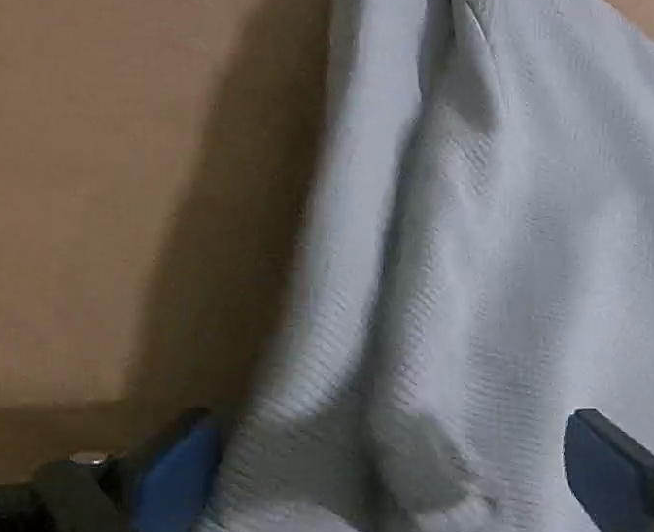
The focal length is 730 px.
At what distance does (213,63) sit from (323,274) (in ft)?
0.242

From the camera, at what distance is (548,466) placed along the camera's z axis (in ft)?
0.562

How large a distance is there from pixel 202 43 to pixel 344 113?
0.048m

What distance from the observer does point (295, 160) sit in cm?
19.3

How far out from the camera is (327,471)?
0.141 meters

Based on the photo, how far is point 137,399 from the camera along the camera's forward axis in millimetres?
143

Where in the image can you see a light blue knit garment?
[534,233]

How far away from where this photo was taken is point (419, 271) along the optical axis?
0.536 feet

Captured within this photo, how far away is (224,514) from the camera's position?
128 millimetres

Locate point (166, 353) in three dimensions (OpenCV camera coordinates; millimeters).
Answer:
(-34, 18, 151)

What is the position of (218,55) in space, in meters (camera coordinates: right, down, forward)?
(-0.030, -0.057, 0.192)

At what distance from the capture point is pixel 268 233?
178mm

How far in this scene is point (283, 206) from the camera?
0.605ft
